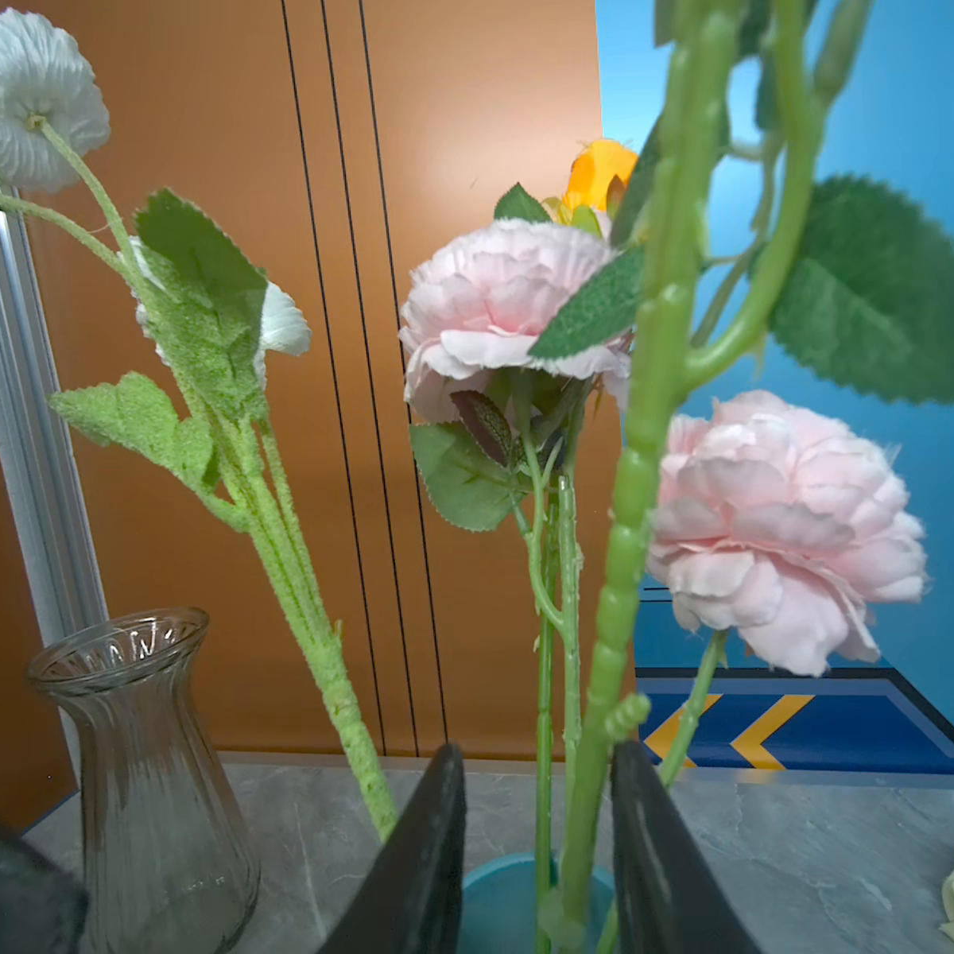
In a straight line, how far is the blue vase from the fingertips, in m?
Answer: 0.099 m
